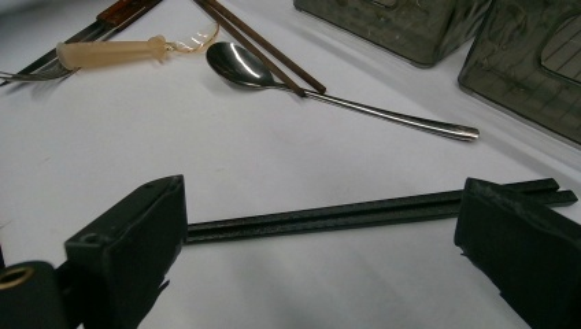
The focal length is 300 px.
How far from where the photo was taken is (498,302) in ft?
0.384

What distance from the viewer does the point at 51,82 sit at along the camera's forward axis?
0.768ft

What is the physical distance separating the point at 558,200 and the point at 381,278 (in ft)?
0.303

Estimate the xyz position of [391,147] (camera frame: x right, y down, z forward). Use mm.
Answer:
(58, -10, 168)

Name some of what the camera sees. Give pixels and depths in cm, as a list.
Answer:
- steel spoon [240, 65]: 20.5 cm
- beige-handled utensil [108, 54]: 23.2 cm

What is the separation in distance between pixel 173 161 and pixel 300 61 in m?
0.120

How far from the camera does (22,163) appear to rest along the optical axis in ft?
0.604

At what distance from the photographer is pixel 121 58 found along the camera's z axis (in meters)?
0.235

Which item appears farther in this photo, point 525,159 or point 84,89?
point 84,89

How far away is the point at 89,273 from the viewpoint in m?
0.056

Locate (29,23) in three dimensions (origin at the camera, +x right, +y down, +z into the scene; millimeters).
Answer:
(-265, -144, 301)

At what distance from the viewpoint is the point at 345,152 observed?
0.554ft

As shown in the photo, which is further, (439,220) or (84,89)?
(84,89)

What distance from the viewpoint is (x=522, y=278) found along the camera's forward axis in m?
0.069

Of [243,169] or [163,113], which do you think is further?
[163,113]

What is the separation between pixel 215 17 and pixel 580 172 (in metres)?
0.290

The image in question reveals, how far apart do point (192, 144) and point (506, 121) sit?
188 mm

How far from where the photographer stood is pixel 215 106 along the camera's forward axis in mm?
202
